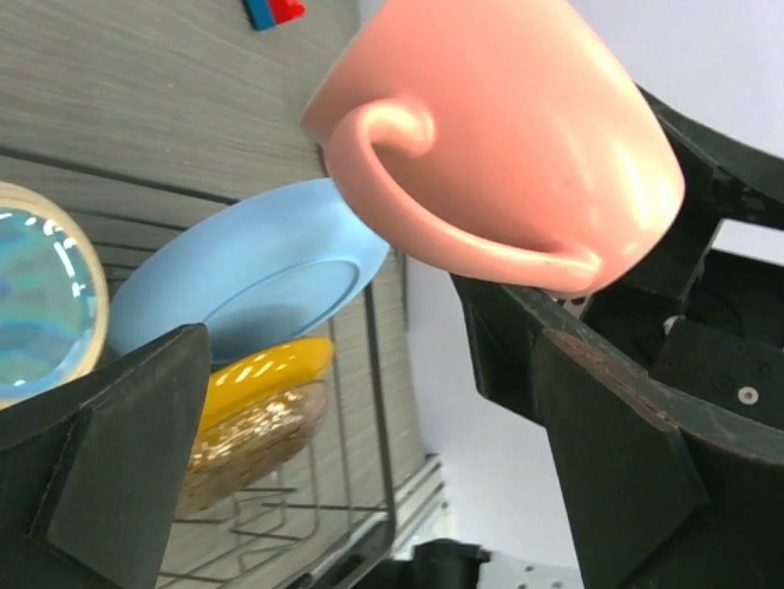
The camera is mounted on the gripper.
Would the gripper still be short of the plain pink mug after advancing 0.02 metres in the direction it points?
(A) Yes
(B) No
A
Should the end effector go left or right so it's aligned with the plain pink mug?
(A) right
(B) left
A
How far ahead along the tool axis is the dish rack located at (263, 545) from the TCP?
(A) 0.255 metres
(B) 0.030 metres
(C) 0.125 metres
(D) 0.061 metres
D
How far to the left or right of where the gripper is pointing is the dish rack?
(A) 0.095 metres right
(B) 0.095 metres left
B
